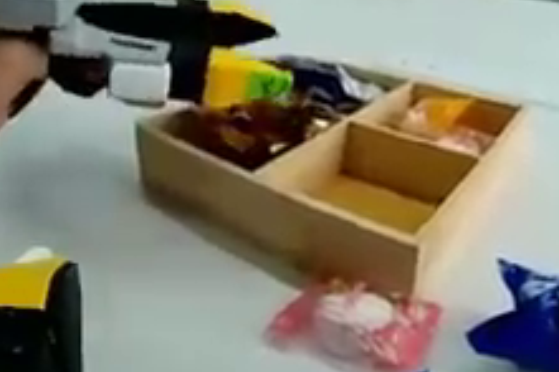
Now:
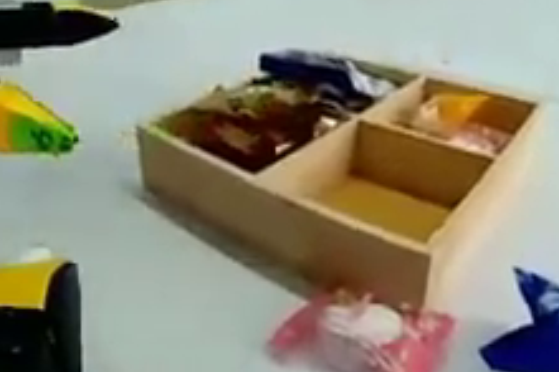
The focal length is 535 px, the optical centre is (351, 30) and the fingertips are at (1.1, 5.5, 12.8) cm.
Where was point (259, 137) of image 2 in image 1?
[254, 138]
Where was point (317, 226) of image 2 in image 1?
[311, 219]
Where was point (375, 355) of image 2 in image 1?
[368, 341]
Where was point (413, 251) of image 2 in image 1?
[402, 243]
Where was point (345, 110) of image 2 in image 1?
[335, 112]
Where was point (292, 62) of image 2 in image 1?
[284, 66]
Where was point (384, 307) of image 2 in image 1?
[376, 296]
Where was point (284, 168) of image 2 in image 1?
[279, 166]
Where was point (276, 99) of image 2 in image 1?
[270, 102]
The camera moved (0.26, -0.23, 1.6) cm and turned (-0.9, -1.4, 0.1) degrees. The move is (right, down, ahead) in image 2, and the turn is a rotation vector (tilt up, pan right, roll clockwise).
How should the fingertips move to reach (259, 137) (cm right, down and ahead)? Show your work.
In image 1: (254, 138)
Lens distortion: small
With the camera's turn undone = (254, 138) rotated by (0.9, 1.4, -0.1) degrees = (268, 129)
Disparity in x = 268 - 259 = 9 px, too small to triangulate
Depth by eye ~ 30.6 cm
Right of the camera ~ -5.4 cm
Down from the camera ~ 6.3 cm
Offset = (right, down, depth) - fingertips = (-5.4, 6.3, 30.6) - (1.1, 5.5, 12.8) = (-6.5, 0.8, 17.8) cm
Would the fingertips close on that exact spot? no
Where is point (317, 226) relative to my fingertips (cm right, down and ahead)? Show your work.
In image 1: (311, 219)
Lens distortion: small
With the camera's turn undone = (311, 219) rotated by (0.9, 1.4, -0.1) degrees = (325, 209)
Disparity in y = 209 - 226 = -17 px
Pixels from centre = 209 - 30 = 179 px
Depth = (focal length * move down - pixels from centre * move ahead) / disparity = (535 * (-0.23) - 179 * 1.6) / (-17) = (-123.05 - 286.4) / (-17) = -409.45 / (-17) = 24.1 cm
Right of the camera ~ -1.6 cm
Down from the camera ~ 9.3 cm
Offset = (right, down, depth) - fingertips = (-1.6, 9.3, 24.1) - (1.1, 5.5, 12.8) = (-2.7, 3.8, 11.3) cm
Would the fingertips close on that exact spot? no
